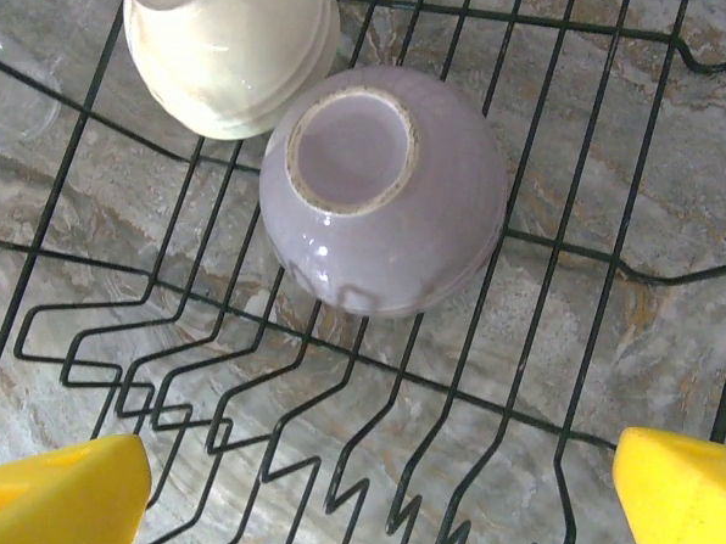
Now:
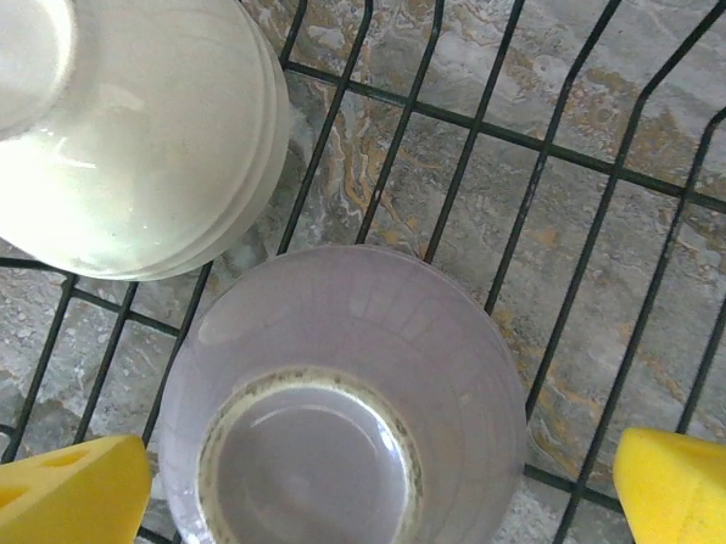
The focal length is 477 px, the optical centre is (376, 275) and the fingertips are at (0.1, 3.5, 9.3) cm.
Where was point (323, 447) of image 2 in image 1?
[359, 132]
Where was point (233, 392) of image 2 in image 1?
[306, 106]
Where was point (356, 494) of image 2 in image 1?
[378, 154]
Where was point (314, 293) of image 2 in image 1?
[355, 70]
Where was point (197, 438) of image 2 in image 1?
[286, 134]
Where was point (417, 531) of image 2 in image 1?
[416, 164]
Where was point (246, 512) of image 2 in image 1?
[314, 174]
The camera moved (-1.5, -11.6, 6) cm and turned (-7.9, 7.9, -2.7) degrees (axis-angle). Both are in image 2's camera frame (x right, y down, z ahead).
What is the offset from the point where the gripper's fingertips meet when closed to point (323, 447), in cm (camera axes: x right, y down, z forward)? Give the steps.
In image 1: (359, 132)
Lens distortion: small
Without the rotation = (359, 132) rotated by (7.9, -7.9, 2.7) degrees = (298, 52)
Parallax in y = 52 - 447 = -395 px
Pixels from centre = 52 - 275 = -223 px
Depth = (focal length · move down - pixels from centre · move ahead) / parallax = (477 · (-11.6) - (-223) · 6) / (-395) = (-5533.2 - (-1338)) / (-395) = -4195.2 / (-395) = 10.6 cm
Right of the camera = (x - centre x) · depth / focal length = (323 - 376) · 10.6 / 477 = -1.2 cm
Down from the camera = (y - centre y) · depth / focal length = (447 - 275) · 10.6 / 477 = 3.8 cm
From the fingertips = (right, down, depth) - fingertips = (-1.2, 3.8, 10.6) - (0.1, 3.5, 9.3) = (-1.3, 0.3, 1.3) cm
If I closed now, would that point be between the fingertips? maybe
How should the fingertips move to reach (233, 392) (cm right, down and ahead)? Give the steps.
In image 1: (306, 106)
Lens distortion: small
Without the rotation = (306, 106) rotated by (7.9, -7.9, 2.7) degrees = (241, 16)
Parallax in y = 16 - 392 = -376 px
Pixels from centre = 16 - 275 = -259 px
Depth = (focal length · move down - pixels from centre · move ahead) / parallax = (477 · (-11.6) - (-259) · 6) / (-376) = (-5533.2 - (-1554)) / (-376) = -3979.2 / (-376) = 10.6 cm
Right of the camera = (x - centre x) · depth / focal length = (233 - 376) · 10.6 / 477 = -3.2 cm
Down from the camera = (y - centre y) · depth / focal length = (392 - 275) · 10.6 / 477 = 2.6 cm
From the fingertips = (right, down, depth) - fingertips = (-3.2, 2.6, 10.6) - (0.1, 3.5, 9.3) = (-3.3, -0.9, 1.3) cm
If I closed now, would that point be between the fingertips? no
